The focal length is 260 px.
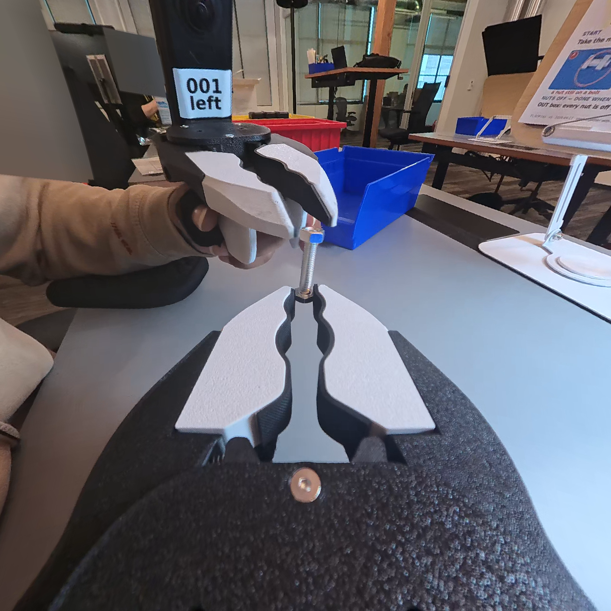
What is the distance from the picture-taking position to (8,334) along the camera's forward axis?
0.684ft

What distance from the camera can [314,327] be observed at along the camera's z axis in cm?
27.6

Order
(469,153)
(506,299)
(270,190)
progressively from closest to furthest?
(270,190), (506,299), (469,153)

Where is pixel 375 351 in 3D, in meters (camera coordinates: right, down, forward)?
(0.024, 0.016, 0.086)

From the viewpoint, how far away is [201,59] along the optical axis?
16.5 centimetres

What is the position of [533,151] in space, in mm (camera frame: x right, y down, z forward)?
(1230, -830, 1382)

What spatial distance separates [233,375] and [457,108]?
593.1cm

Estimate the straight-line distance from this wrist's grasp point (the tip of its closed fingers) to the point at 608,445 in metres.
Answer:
0.241

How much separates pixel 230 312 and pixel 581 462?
1.029 ft

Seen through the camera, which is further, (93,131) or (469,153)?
(469,153)

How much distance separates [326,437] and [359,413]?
0.450ft

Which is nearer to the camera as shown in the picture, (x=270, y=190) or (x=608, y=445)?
(x=270, y=190)

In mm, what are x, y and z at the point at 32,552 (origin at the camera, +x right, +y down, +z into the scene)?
(-148, 134, 139)

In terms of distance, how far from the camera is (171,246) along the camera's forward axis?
10.88 inches

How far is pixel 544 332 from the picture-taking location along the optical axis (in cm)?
26.8

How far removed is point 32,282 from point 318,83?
423.3 cm

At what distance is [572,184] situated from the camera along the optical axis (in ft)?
1.129

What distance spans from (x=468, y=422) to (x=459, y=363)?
0.658 feet

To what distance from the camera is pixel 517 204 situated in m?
2.365

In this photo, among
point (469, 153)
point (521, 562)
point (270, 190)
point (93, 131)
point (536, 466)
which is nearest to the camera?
point (521, 562)

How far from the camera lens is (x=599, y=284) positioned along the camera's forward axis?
0.323 metres

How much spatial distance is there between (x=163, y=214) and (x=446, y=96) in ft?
18.870

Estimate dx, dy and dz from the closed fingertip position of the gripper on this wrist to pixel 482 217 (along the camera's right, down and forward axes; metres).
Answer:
(0.360, -0.171, 0.377)

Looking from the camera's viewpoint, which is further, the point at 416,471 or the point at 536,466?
the point at 536,466

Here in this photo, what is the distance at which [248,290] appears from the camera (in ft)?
1.077

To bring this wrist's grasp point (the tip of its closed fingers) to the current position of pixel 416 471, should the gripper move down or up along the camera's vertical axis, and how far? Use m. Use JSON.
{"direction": "down", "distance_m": 0.042}

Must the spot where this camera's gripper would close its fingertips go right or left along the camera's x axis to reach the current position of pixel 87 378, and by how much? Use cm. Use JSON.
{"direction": "left", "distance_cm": 19.2}
